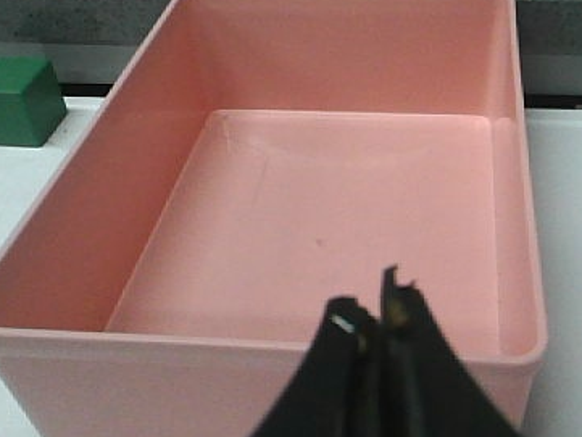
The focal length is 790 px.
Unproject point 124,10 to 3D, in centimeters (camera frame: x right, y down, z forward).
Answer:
(-12.6, -15.8, 60.7)

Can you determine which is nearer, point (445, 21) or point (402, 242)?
point (402, 242)

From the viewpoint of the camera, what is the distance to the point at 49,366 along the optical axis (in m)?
0.351

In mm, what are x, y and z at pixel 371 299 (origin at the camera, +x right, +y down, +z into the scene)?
(46, 46, 460)

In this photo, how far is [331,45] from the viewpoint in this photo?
1.858 ft

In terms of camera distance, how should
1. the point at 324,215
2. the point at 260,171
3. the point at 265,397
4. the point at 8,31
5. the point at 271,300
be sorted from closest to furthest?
the point at 265,397 → the point at 271,300 → the point at 324,215 → the point at 260,171 → the point at 8,31

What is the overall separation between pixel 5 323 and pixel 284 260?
16.9 cm

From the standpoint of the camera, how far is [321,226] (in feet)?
1.675

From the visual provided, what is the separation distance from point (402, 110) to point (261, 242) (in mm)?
166

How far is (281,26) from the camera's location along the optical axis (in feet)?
1.847

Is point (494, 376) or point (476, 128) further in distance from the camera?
point (476, 128)

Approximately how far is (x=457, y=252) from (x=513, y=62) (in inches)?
4.74

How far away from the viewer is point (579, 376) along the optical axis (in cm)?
41.3

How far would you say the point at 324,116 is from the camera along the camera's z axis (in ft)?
1.974

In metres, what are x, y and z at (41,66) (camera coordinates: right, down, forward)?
(-0.186, -0.114, 0.606)

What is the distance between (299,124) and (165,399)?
287 millimetres

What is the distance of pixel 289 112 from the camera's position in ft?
1.999

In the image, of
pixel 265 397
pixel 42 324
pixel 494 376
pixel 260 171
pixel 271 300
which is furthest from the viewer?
pixel 260 171

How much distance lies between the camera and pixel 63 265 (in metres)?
0.420

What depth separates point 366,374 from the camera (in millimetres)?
94

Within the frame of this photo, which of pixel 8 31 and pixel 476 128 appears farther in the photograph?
pixel 8 31

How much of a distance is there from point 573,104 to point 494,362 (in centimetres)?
36.3

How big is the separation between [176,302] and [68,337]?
0.142m
